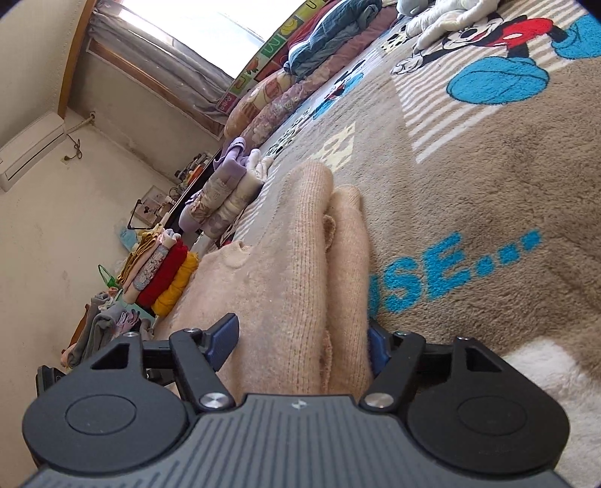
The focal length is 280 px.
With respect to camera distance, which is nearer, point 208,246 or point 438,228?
point 438,228

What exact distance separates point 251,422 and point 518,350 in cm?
8.9

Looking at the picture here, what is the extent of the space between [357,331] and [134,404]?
0.089m

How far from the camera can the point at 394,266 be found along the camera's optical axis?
147 mm

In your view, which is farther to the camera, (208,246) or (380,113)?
(208,246)

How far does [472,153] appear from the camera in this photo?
13.6 cm

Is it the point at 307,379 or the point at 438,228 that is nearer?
the point at 307,379

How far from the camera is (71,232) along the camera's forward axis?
1.587m

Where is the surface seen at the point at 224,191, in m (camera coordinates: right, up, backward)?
(-0.163, 0.139, -0.602)

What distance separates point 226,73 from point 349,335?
1980 mm

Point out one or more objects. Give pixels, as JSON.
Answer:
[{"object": "sweater", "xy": [296, 270]}]

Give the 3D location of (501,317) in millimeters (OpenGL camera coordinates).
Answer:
(77, -24, -82)

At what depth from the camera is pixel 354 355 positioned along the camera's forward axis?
0.345 ft

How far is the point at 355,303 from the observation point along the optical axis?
0.121 m

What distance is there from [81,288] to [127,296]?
1.368m

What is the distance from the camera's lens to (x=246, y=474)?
3.6 cm

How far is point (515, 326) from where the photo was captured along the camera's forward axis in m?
0.075

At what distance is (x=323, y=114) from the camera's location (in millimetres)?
596
